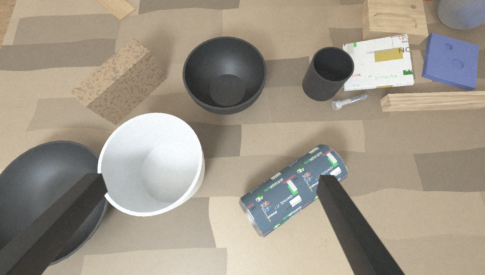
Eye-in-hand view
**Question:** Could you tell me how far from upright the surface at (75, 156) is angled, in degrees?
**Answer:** 45

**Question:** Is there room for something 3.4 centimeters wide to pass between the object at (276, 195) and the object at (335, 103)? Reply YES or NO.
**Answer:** YES

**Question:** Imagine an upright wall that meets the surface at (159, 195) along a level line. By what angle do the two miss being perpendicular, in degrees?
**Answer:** 0

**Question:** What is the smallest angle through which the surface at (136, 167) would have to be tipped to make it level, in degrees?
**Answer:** 80

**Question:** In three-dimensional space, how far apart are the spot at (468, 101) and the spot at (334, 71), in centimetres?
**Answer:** 19.2

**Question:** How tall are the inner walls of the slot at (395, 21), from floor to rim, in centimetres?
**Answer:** 0.5

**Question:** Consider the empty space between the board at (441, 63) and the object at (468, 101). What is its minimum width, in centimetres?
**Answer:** 1.0

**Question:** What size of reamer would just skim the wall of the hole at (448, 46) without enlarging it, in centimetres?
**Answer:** 1.3

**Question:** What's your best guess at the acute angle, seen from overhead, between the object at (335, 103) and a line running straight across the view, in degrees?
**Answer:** 18

